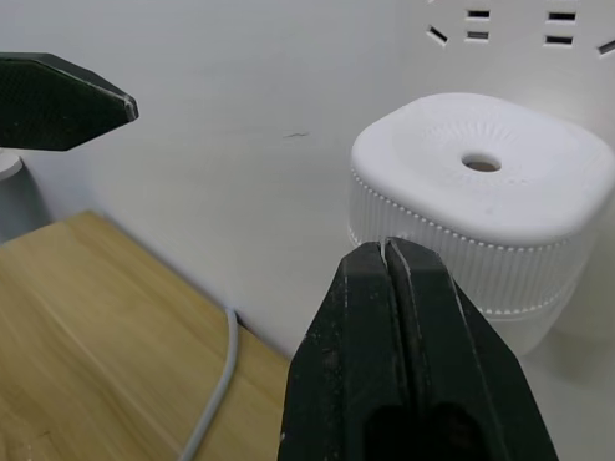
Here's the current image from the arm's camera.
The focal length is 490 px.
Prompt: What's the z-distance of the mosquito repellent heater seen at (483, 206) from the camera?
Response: 10.4 cm.

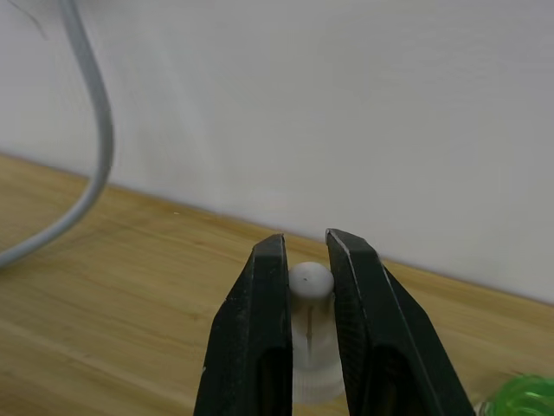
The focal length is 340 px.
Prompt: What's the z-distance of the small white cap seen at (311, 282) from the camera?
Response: 8.2 cm.

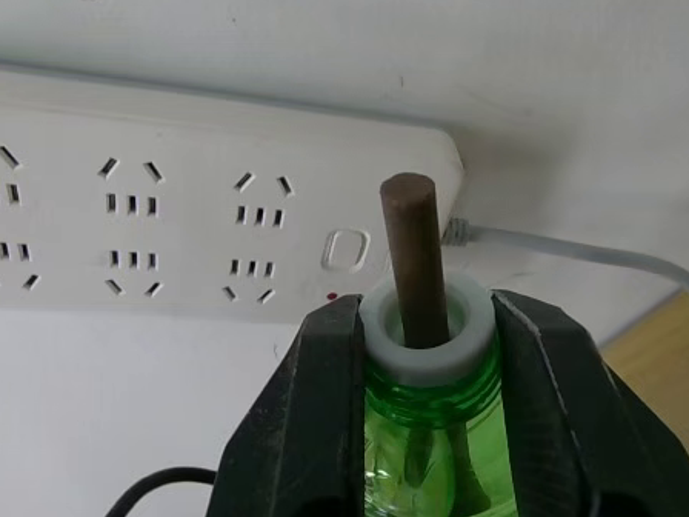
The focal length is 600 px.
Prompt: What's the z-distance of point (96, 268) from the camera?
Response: 22.8 cm.

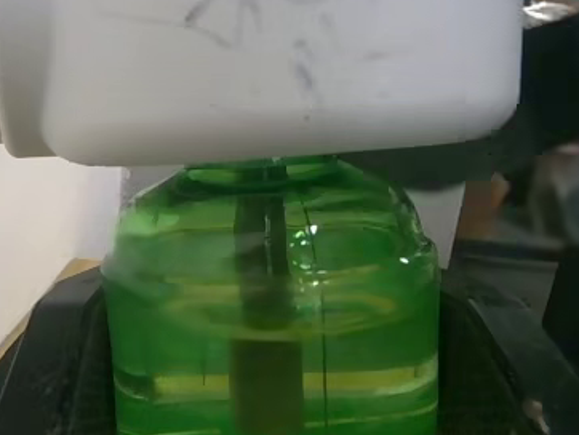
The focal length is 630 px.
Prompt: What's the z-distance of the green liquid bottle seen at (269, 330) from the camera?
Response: 6.9 cm.

